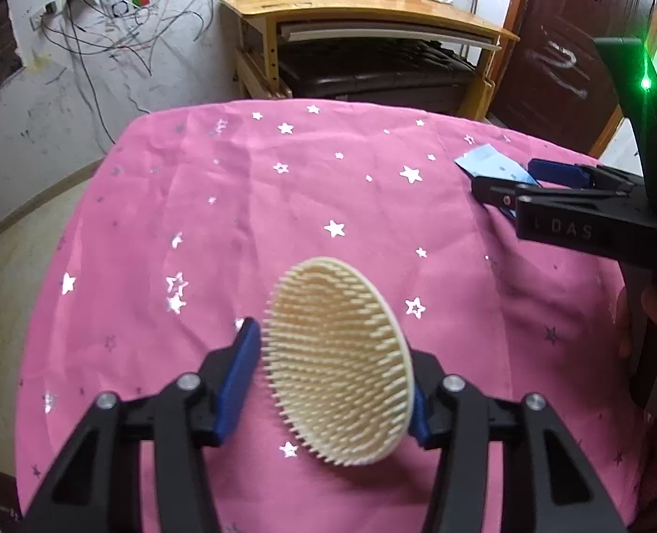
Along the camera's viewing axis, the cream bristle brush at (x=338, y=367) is 3.8 in out.
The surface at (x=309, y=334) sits 4.2 in from the camera.
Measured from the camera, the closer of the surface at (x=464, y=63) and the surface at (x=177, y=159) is the surface at (x=177, y=159).
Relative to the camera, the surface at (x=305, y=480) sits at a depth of 3.7 in.
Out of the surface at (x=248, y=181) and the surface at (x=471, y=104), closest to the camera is the surface at (x=248, y=181).
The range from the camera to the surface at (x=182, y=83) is 42.0 in.
